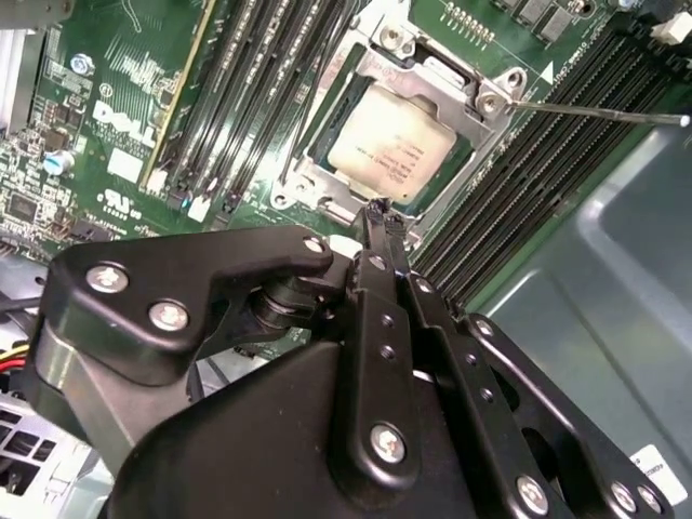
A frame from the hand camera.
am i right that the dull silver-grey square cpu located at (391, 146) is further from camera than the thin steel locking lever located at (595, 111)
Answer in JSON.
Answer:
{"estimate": true}
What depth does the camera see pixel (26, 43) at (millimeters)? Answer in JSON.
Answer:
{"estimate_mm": 155}
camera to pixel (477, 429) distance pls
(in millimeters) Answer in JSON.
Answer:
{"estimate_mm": 75}
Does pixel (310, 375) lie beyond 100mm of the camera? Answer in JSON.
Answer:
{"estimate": false}
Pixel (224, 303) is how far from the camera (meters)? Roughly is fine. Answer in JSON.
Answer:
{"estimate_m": 0.10}
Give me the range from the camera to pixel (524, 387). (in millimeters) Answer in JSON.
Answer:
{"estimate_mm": 103}
